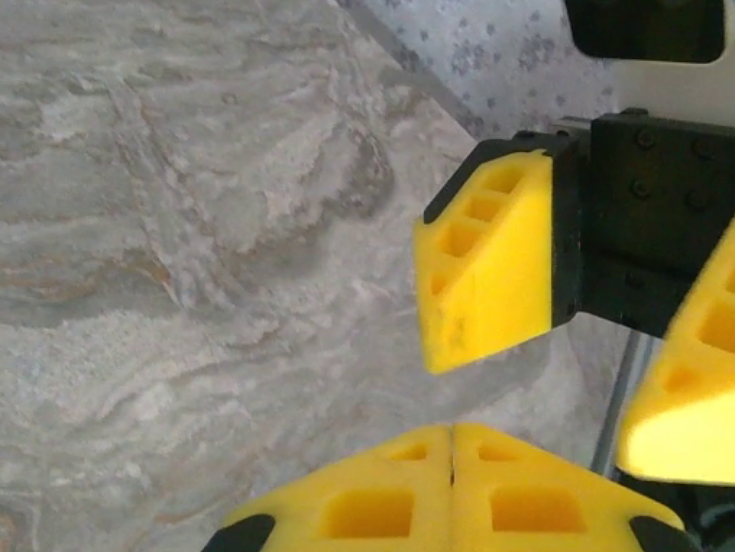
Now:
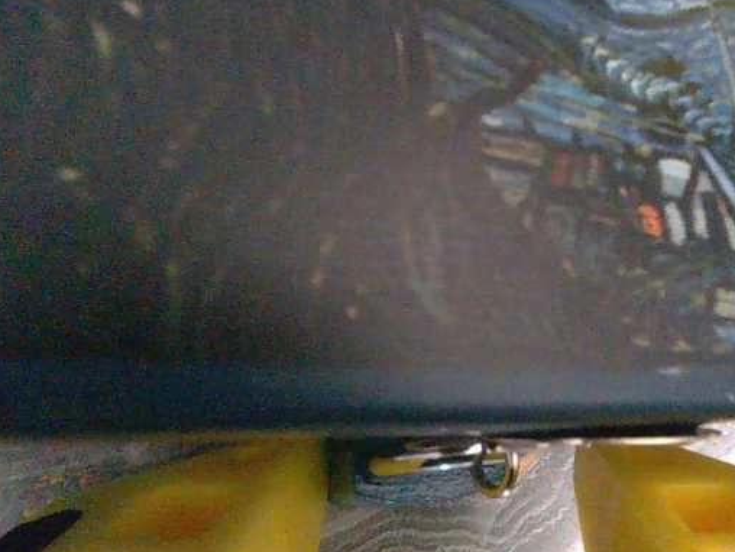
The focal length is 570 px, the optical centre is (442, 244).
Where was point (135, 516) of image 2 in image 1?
on the gripper
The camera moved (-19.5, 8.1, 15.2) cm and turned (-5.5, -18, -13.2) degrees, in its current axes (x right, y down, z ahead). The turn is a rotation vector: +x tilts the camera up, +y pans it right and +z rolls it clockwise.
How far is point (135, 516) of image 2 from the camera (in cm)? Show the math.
Same point in image 1: it moves with the camera, so can't triangulate
Depth ≈ 6.4 cm
